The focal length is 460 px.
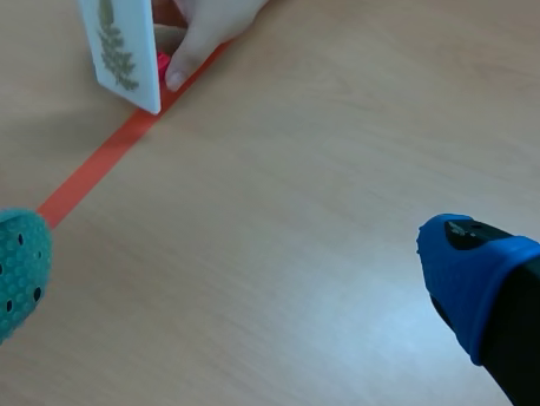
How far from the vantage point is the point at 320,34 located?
0.45 meters

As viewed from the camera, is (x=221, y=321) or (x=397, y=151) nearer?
(x=221, y=321)

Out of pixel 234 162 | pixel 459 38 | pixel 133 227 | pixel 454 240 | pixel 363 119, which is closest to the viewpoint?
pixel 454 240

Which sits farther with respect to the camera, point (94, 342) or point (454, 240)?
point (94, 342)

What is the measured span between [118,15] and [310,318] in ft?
0.76

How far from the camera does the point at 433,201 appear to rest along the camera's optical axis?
36.0cm

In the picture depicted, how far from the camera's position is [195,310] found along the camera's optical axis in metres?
0.30

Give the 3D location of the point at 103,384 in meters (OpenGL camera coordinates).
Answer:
(-0.100, -0.108, -0.273)

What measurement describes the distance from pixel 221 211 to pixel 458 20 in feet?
1.10

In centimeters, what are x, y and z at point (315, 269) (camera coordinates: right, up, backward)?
(3.2, -4.7, -32.2)

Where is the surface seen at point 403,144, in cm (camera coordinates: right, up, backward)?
(11.2, 4.9, -38.7)

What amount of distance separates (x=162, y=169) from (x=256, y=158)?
0.07 m

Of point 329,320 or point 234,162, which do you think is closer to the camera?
point 329,320

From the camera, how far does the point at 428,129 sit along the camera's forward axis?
1.308 ft

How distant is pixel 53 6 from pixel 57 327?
314 mm

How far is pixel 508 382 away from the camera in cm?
8.7

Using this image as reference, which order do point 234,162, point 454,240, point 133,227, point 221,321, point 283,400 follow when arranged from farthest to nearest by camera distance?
point 234,162, point 133,227, point 221,321, point 283,400, point 454,240

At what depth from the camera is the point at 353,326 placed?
0.992 feet

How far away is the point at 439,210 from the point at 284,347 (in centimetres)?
16.2

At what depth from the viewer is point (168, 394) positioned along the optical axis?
272mm

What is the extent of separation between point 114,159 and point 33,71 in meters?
0.12

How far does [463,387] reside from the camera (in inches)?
11.28

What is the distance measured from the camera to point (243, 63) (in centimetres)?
42.2
